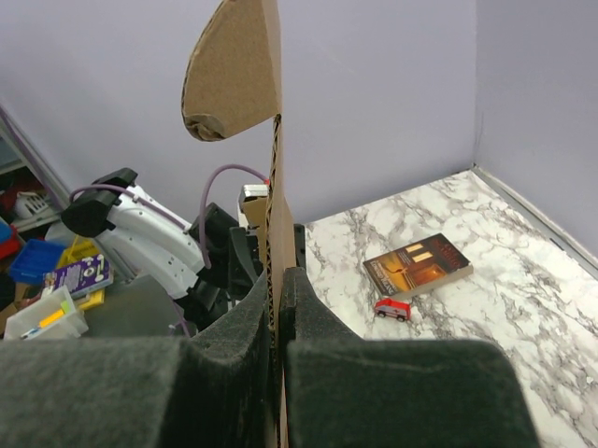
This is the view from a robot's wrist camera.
Left/right direction to push the cardboard at column 234, row 83 to the small red toy car: right.
toward the cardboard at column 234, row 83, the camera-relative depth direction for the small red toy car: closer
The vertical direction in the picture that takes the dark book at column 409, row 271 to the cardboard at column 234, row 83 is up.
The cardboard at column 234, row 83, when compared with the dark book in the photo, sits on the left.
Against the cardboard at column 234, row 83, in depth from the camera, the dark book is farther.
The vertical direction in the picture that takes the cardboard at column 234, row 83 to the small red toy car is down.
